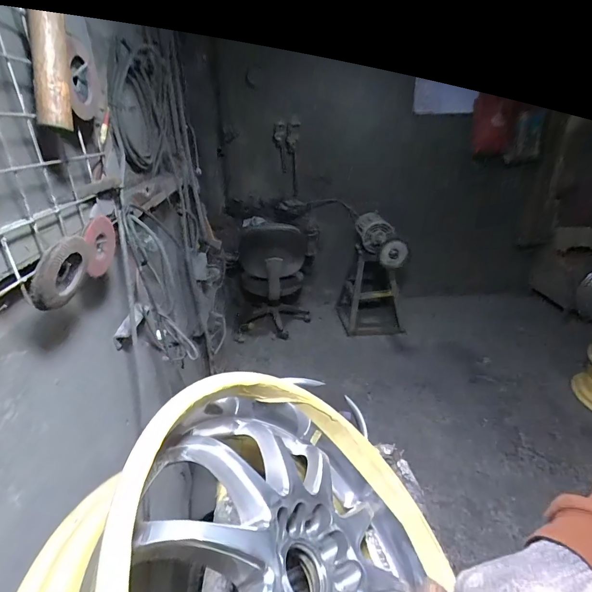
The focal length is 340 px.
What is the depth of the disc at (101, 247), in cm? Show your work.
Edge pixels: (96, 216), (103, 276)
Actual span ≈ 9.4 cm
Span in pixels = √((103 - 96)² + (276 - 216)²) = 60 px
Distance from the camera = focal length · actual span / span in pixels = 340 · 9.4 / 60 = 53.3 cm
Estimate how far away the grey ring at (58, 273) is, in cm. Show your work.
Edge pixels: (81, 236), (38, 309)
Actual span ≈ 10.6 cm
Span in pixels = √((81 - 38)² + (309 - 236)²) = 85 px
Distance from the camera = focal length · actual span / span in pixels = 340 · 10.6 / 85 = 42.4 cm
